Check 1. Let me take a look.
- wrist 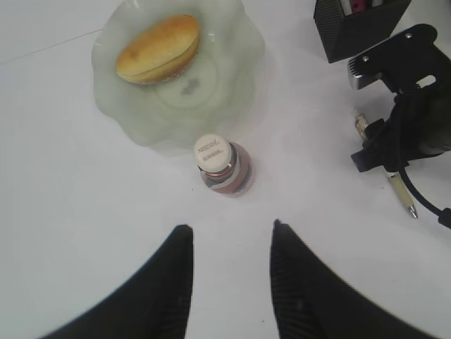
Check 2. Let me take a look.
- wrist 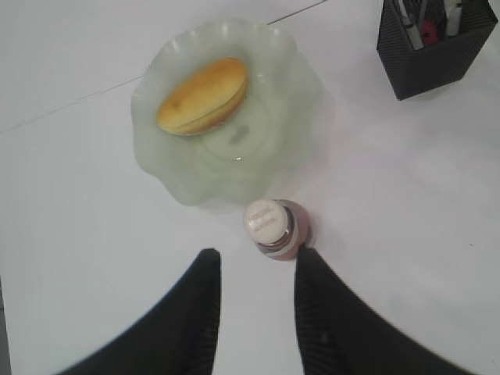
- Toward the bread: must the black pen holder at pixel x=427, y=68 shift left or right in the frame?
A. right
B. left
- B.
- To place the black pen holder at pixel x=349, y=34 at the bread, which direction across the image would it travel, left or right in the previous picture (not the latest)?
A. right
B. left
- B.
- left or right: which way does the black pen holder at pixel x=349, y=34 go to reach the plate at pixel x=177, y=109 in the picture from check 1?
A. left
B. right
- A.
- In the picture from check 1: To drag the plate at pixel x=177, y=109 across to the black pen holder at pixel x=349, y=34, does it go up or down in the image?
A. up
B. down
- A.
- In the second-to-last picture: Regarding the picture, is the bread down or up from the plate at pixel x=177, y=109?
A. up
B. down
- A.
